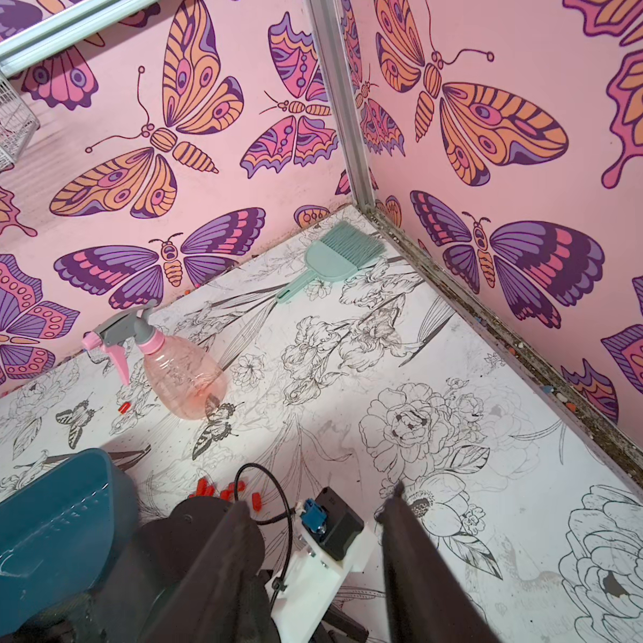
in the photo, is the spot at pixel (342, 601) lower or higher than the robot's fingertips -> lower
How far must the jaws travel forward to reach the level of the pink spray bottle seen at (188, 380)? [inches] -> 12.5 inches
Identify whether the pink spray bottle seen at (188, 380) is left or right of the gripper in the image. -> left
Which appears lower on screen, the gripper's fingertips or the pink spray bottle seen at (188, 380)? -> the gripper's fingertips
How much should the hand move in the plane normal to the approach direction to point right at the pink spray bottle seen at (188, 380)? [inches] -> left 6.6 inches, then down 7.5 inches
